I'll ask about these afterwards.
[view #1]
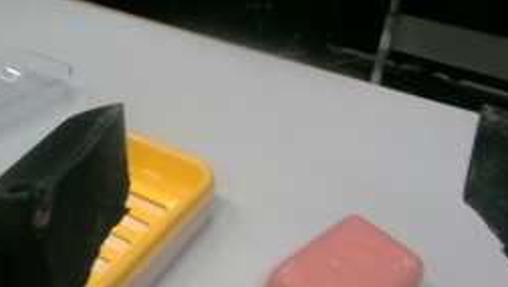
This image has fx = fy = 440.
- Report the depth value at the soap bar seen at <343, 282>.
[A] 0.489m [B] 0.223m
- [B]
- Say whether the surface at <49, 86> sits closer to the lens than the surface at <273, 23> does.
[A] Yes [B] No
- [A]
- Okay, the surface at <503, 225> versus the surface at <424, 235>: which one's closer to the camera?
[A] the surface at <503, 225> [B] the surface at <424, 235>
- [A]
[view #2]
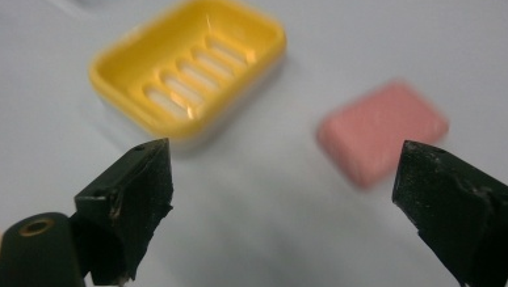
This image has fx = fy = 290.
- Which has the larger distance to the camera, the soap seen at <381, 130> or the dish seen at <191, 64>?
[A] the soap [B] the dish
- [B]
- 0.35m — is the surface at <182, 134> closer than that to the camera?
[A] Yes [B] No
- [A]
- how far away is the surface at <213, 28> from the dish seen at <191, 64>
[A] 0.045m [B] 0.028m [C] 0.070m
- [A]
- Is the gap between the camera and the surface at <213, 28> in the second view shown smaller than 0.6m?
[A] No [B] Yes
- [B]
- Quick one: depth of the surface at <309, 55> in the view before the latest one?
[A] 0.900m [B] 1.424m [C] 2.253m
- [C]
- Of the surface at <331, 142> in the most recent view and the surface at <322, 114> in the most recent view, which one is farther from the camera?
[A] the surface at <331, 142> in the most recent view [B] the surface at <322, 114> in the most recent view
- [B]
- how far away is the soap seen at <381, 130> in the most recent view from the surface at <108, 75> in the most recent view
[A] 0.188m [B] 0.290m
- [A]
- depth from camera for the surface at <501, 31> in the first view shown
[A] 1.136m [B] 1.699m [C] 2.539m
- [B]
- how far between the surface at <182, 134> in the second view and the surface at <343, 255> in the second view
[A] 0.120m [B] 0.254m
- [A]
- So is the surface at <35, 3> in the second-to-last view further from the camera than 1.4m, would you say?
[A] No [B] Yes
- [A]
